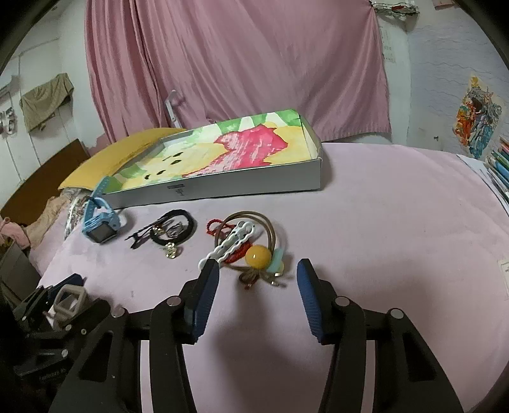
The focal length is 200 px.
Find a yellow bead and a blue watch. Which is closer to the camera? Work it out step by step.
Yellow bead: at (258, 257), depth ≈ 13.0 cm
Blue watch: at (99, 228), depth ≈ 18.4 cm
Compare the depths: 13.0 < 18.4
Closer: yellow bead
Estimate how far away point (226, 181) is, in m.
0.205
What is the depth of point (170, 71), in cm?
108.3
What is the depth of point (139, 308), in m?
0.130
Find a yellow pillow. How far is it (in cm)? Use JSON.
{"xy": [107, 161], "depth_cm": 55.6}
